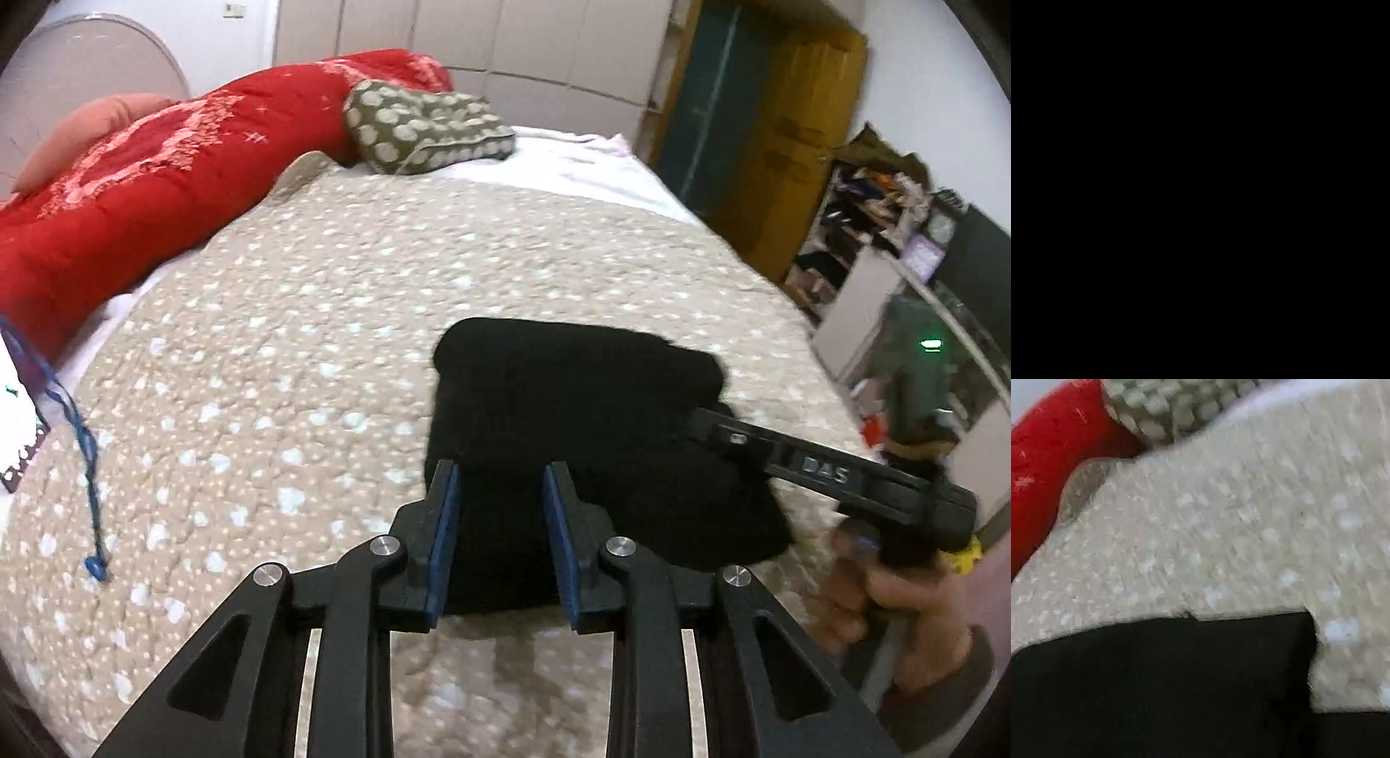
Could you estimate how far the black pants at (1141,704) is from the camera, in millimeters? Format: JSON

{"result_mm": 135}

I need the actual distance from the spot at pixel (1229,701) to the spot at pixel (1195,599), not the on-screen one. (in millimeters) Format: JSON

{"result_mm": 145}

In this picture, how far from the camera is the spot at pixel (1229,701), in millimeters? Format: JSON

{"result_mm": 122}

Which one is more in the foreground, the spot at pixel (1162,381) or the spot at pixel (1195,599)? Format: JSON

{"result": "spot at pixel (1195,599)"}

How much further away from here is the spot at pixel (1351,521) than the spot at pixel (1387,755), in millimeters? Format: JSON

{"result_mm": 135}

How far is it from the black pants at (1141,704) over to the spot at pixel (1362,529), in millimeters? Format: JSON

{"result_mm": 171}

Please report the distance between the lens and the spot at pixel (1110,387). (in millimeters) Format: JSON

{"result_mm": 669}

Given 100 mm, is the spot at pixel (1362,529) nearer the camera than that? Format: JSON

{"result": false}

